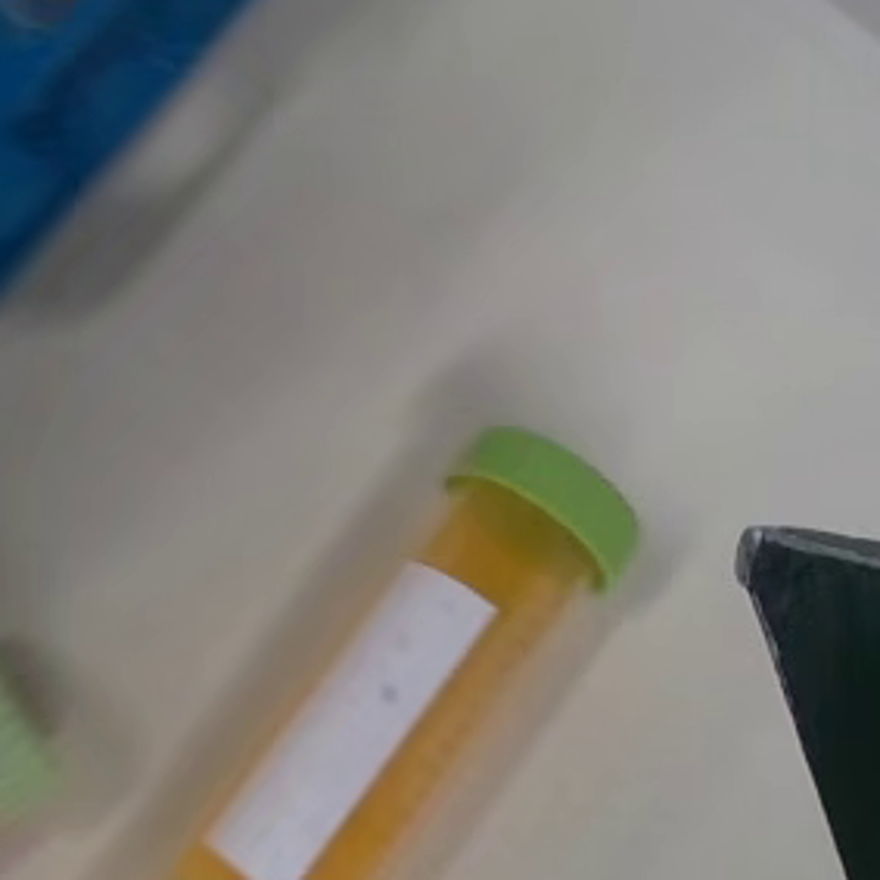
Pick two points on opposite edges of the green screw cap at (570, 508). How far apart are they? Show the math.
Real span ≈ 3.3 cm
Edges: (475, 443), (632, 551)
Apparent span = √((632 - 475)² + (551 - 443)²) = 191 px
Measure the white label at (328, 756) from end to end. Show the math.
Real span ≈ 5.9 cm
Edges: (242, 873), (460, 581)
Apparent span = √((460 - 242)² + (873 - 581)²) = 364 px
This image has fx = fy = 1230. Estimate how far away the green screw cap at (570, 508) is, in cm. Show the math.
Depth = focal length · real span / apparent span = 1230 · 3.3 / 191 = 21.3 cm
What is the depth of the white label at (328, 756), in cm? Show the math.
Depth = focal length · real span / apparent span = 1230 · 5.9 / 364 = 19.9 cm
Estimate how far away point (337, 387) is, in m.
0.24
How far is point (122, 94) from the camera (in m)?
0.25
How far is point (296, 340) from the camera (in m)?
0.25
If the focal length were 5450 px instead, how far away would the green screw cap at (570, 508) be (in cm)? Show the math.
Depth = focal length · real span / apparent span = 5450 · 3.3 / 191 = 94.2 cm
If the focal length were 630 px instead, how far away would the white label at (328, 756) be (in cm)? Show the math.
Depth = focal length · real span / apparent span = 630 · 5.9 / 364 = 10.2 cm
